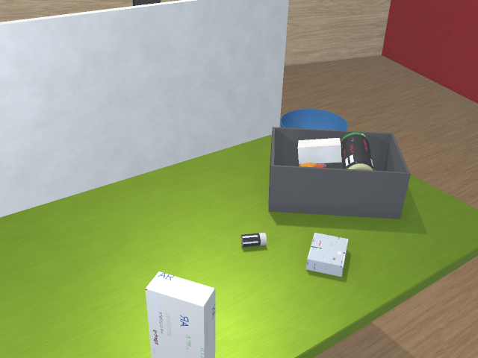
Relative to the battery at column 253, row 239, pixel column 389, row 50 is further back by 341.1 centimeters.
Relative to the jar at column 356, row 152, pixel column 72, row 7 is further back by 225.2 centimeters.
Relative to the box at column 327, row 254, pixel column 87, row 194 is further back by 21.3 centimeters.
